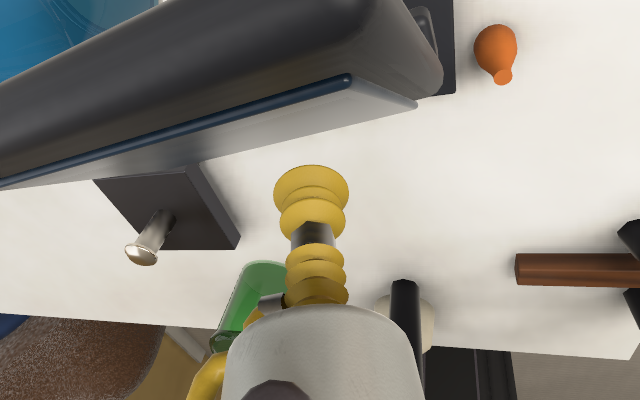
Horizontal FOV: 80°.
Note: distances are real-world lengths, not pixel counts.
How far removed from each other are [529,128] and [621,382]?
7.887ft

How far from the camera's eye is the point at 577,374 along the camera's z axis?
2.003m

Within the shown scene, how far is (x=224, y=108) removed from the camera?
0.073m

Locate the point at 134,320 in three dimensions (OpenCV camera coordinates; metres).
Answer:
(-0.365, 0.237, 0.746)

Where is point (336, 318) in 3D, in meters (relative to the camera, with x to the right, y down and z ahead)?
(0.003, 0.021, 0.068)

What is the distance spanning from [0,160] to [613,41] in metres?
0.314

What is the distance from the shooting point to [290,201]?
0.115 m

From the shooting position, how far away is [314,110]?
0.271ft

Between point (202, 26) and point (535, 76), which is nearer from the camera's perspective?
point (202, 26)

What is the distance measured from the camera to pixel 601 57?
24.8cm

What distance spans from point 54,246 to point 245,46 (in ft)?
2.255

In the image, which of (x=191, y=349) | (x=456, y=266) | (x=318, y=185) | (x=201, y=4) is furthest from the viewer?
(x=191, y=349)

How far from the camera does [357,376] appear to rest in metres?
0.061

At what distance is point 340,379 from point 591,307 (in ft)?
1.600

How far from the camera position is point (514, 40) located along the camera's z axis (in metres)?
0.236

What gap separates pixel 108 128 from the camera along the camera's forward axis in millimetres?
69

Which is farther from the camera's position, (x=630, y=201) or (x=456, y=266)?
(x=456, y=266)

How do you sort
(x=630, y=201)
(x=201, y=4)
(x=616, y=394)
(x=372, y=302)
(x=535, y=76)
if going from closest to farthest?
(x=201, y=4), (x=535, y=76), (x=630, y=201), (x=372, y=302), (x=616, y=394)

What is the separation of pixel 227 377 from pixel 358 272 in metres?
0.414

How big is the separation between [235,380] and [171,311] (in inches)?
26.84

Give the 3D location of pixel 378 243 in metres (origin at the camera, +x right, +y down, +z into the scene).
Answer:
(0.066, 0.049, 0.427)

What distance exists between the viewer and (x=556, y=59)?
255mm

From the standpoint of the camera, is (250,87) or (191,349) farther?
(191,349)
